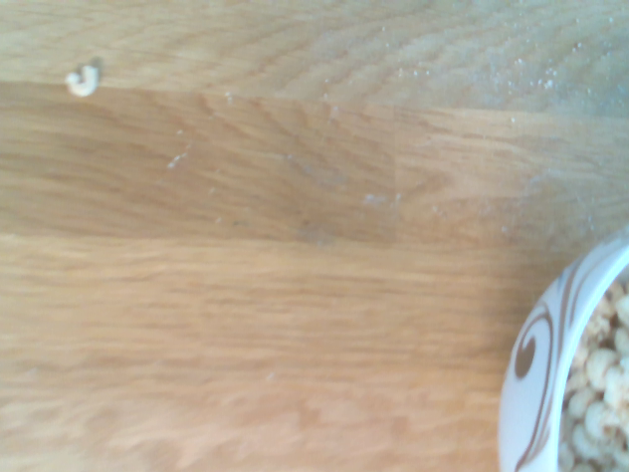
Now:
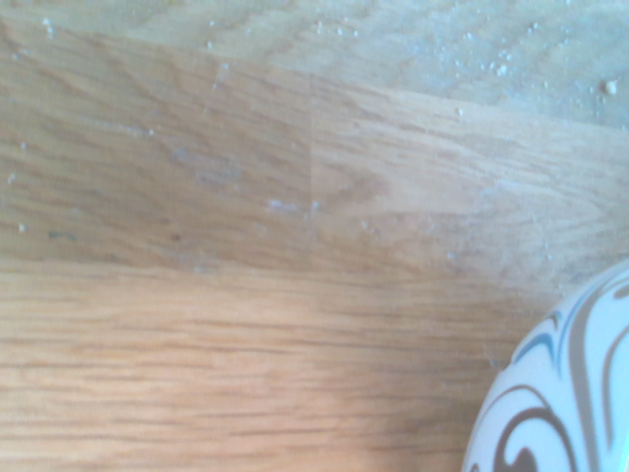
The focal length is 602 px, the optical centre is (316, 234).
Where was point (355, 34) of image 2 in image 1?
[427, 73]
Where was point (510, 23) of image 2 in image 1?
[557, 46]
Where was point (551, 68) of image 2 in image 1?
[595, 77]
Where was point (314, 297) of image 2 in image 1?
[398, 260]
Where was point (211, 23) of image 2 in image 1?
[326, 80]
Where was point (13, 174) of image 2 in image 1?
[212, 188]
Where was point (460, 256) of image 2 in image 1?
[512, 229]
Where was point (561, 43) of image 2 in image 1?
[605, 56]
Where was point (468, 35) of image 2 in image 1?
[519, 60]
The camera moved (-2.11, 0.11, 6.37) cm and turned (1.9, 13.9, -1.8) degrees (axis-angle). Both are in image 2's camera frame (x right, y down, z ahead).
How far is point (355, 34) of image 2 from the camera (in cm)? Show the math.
Same point in image 1: (427, 73)
Lens distortion: small
Corrected for the turn = (427, 73) rotated by (-1.9, -13.9, 1.8) degrees = (284, 98)
Shift in x = 284 - 355 = -71 px
Pixels from centre = 284 - 316 = -32 px
Depth = (focal length · move right - pixels from centre · move ahead) / shift = (602 · (-2.11) - (-32) · 6.37) / (-71) = (-1270.22 - (-203.84)) / (-71) = -1066.38 / (-71) = 15.0 cm
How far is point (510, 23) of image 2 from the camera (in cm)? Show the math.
Same point in image 1: (557, 46)
Lens distortion: small
Corrected for the turn = (557, 46) rotated by (-1.9, -13.9, 1.8) degrees = (403, 84)
Shift in x = 403 - 510 = -107 px
Pixels from centre = 403 - 316 = 87 px
Depth = (focal length · move right - pixels from centre · move ahead) / shift = (602 · (-2.11) - 87 · 6.37) / (-107) = (-1270.22 - 554.19) / (-107) = -1824.41 / (-107) = 17.1 cm
